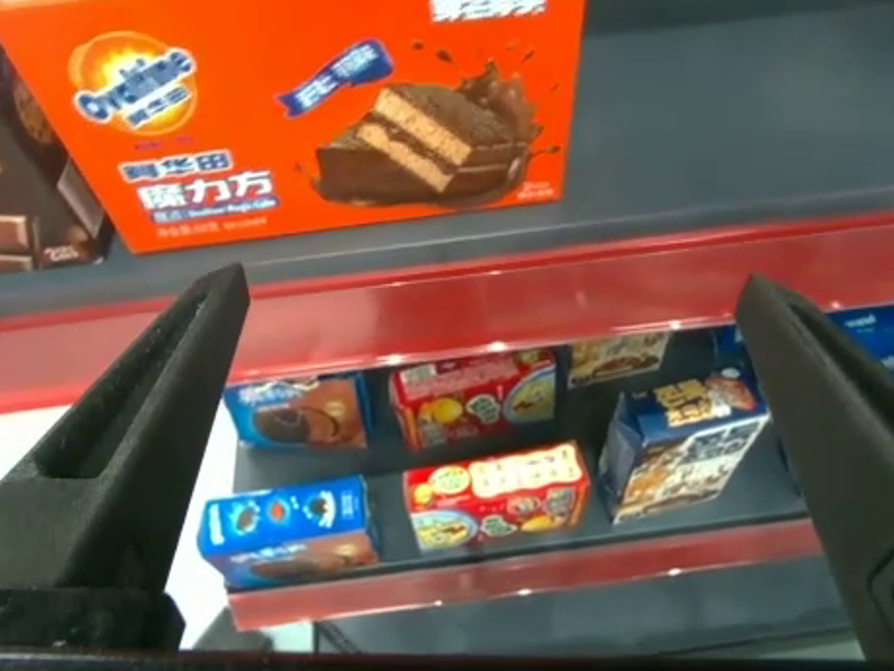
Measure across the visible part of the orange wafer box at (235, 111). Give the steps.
Real span: about 16.7 cm
Edge pixels: (45, 111), (572, 111)
Apparent span = 572 - 45 = 527 px
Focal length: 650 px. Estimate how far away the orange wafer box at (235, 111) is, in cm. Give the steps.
Distance = focal length * real span / apparent span = 650 * 16.7 / 527 = 20.6 cm
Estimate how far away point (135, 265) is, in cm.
24.6
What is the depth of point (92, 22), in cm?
17.6
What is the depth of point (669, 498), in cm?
55.4
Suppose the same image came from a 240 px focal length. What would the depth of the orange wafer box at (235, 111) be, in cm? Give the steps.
Distance = focal length * real span / apparent span = 240 * 16.7 / 527 = 7.6 cm
